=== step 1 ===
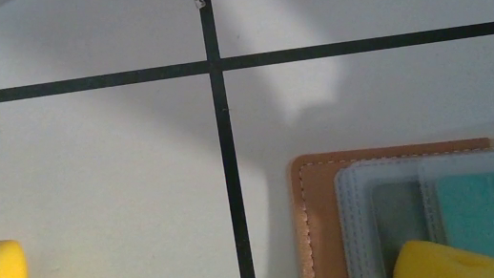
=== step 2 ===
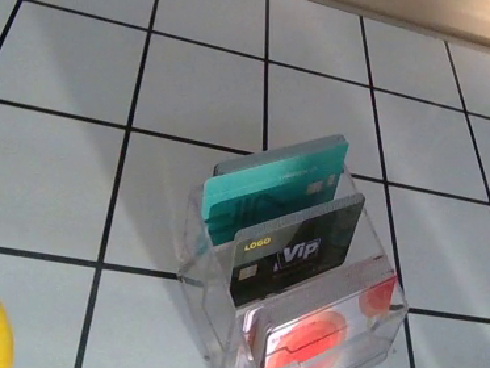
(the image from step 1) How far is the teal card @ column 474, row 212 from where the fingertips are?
0.068 m
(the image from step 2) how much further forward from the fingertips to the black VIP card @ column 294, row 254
0.164 m
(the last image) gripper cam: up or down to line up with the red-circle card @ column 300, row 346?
Down
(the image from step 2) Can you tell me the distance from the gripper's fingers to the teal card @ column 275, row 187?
0.197 m
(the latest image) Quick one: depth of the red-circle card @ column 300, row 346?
0.263 m
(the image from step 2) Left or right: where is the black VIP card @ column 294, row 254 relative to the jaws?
Right
